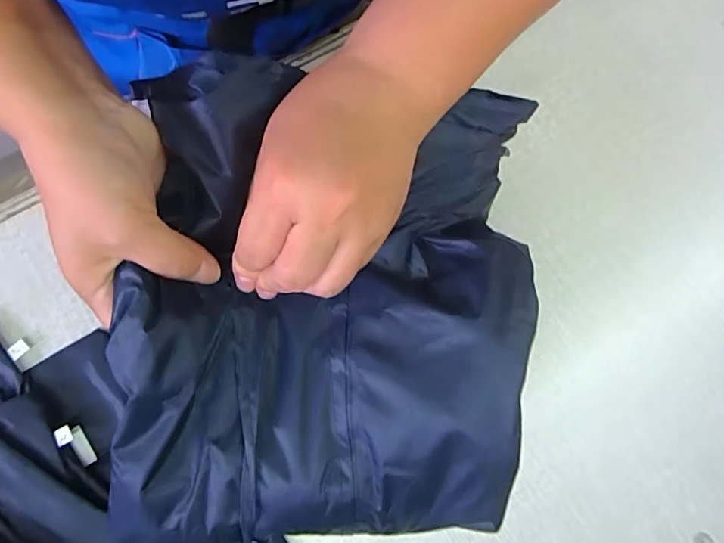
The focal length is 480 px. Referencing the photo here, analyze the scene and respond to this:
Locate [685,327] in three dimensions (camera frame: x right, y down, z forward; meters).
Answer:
(0.246, 0.043, 0.397)

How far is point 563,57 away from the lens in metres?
0.417

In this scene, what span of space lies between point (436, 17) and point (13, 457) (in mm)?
360

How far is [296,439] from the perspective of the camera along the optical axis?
244 mm

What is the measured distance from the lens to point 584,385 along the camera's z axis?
0.378m

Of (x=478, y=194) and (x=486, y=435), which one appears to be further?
(x=478, y=194)

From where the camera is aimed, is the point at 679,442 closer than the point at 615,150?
Yes

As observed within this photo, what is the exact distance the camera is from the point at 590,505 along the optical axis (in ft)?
1.180

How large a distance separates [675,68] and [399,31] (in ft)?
1.129

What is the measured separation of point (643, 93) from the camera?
16.76 inches

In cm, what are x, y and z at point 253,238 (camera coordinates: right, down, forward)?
(-4.9, -1.5, 20.9)

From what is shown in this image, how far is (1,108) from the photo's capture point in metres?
0.192

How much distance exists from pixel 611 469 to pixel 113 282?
35.9 centimetres

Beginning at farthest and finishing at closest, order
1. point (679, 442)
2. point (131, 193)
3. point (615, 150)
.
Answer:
point (615, 150)
point (679, 442)
point (131, 193)

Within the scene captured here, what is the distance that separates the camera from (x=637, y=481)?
1.203ft

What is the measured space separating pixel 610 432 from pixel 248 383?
0.276 meters

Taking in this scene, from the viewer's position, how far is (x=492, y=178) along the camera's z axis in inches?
11.10

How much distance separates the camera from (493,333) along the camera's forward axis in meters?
0.234

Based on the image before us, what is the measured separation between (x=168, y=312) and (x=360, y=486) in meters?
0.131

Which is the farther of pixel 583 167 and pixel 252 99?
pixel 583 167

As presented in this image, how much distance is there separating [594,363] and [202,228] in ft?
1.007

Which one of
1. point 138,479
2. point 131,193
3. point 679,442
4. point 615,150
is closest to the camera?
point 131,193

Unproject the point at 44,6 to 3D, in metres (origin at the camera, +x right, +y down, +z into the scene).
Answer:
(-0.148, -0.124, 0.205)
